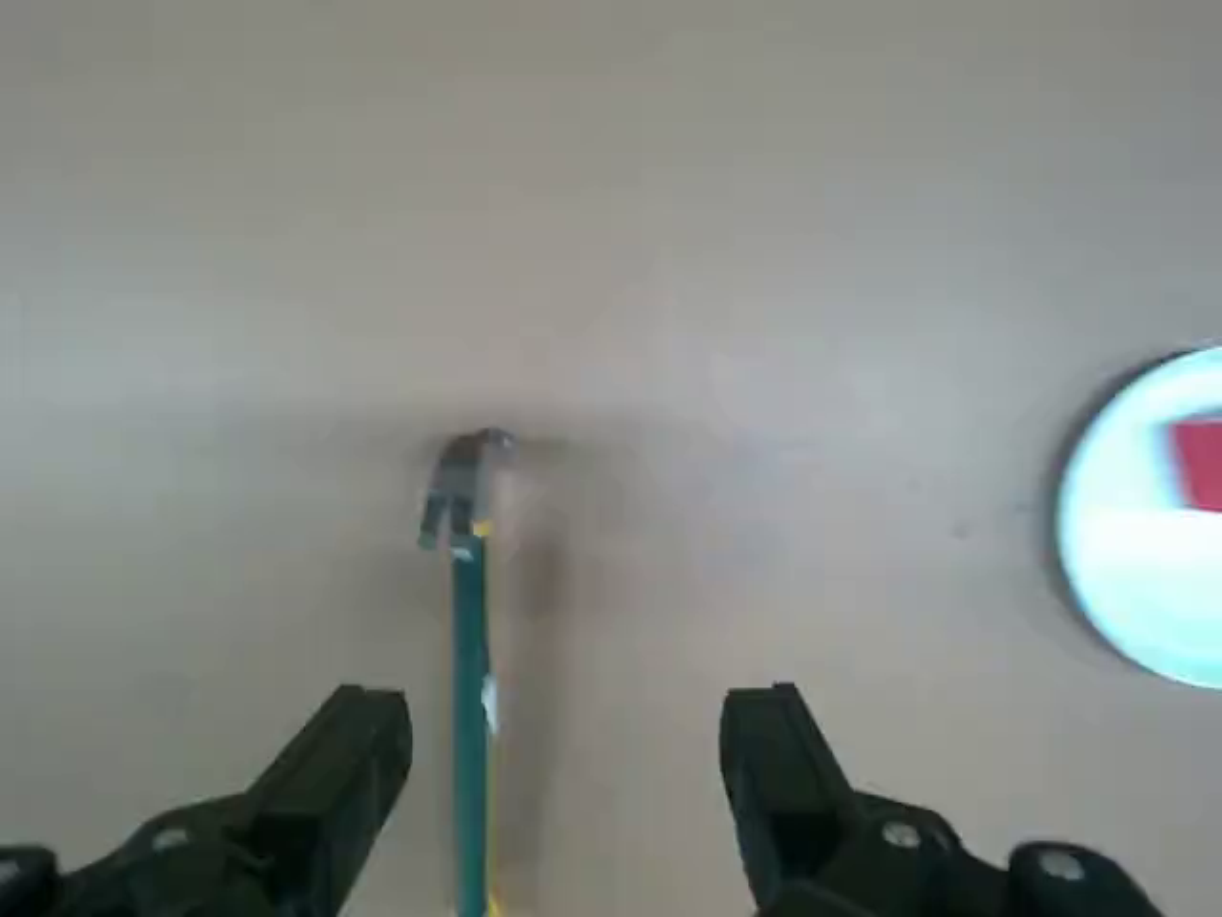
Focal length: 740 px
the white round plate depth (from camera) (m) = 0.402
